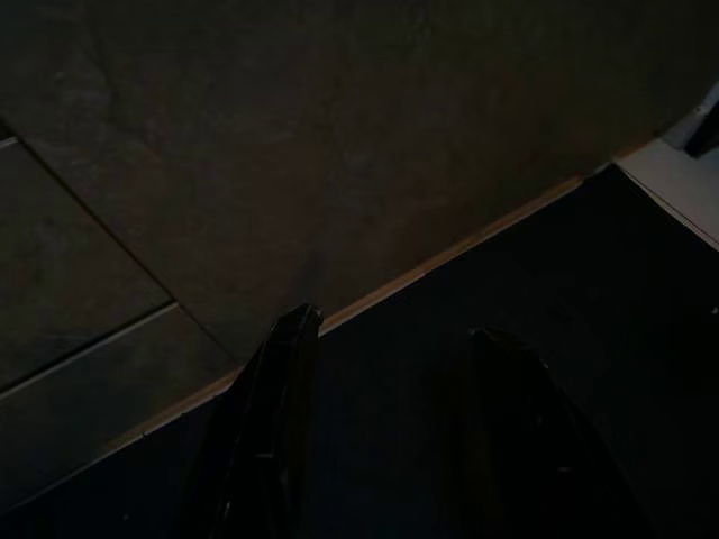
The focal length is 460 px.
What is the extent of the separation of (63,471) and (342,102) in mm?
697

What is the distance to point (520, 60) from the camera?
0.513 meters

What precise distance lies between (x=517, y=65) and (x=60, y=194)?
473 mm

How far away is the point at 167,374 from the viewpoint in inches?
25.53

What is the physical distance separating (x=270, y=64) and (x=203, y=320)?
0.348 meters

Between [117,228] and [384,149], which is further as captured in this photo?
[384,149]

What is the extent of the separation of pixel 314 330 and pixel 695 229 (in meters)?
0.991

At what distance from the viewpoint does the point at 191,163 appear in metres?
0.388

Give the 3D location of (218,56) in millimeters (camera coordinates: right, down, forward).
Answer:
(-105, -150, 330)

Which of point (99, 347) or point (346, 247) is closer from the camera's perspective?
point (99, 347)

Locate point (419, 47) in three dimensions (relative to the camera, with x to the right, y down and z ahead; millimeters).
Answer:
(52, -199, 421)

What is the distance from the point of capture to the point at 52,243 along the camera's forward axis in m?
0.380

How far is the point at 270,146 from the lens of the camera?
1.372 feet

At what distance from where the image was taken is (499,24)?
1.482 ft

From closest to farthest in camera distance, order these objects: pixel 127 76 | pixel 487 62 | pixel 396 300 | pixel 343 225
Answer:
1. pixel 127 76
2. pixel 487 62
3. pixel 343 225
4. pixel 396 300

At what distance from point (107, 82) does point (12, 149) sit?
0.080 metres

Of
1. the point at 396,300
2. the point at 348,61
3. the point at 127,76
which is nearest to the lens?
the point at 127,76

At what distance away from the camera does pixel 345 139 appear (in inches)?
18.19

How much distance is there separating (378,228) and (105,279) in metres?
0.341

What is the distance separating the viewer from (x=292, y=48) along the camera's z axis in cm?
35.6

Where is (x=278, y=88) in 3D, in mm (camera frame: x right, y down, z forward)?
(-70, -144, 376)

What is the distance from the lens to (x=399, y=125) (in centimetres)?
48.7

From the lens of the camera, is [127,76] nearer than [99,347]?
Yes
